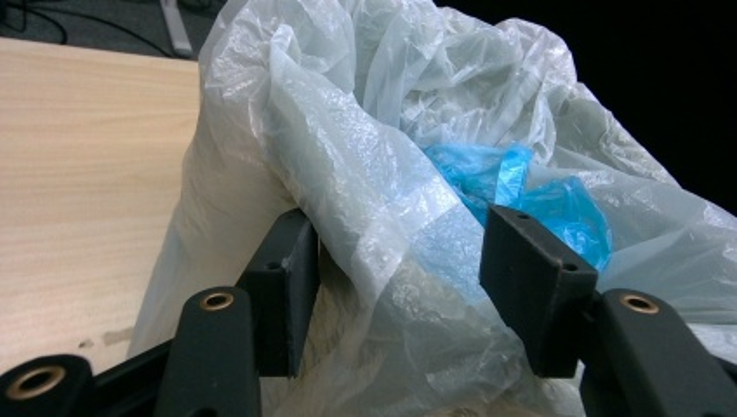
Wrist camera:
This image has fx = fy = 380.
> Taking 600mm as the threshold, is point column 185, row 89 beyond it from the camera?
No
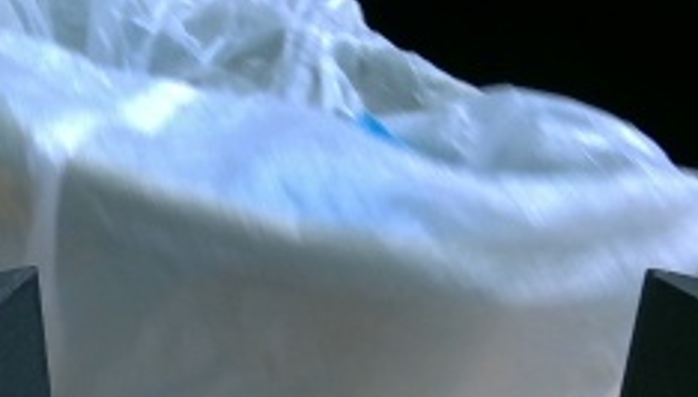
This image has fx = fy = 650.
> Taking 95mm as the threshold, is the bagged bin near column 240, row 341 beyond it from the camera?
Yes
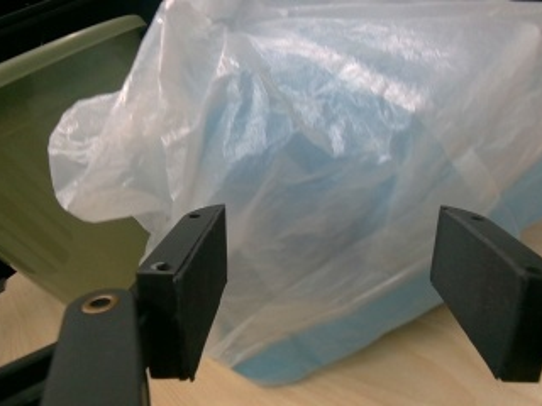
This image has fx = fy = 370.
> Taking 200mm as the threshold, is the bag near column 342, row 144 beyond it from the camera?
No
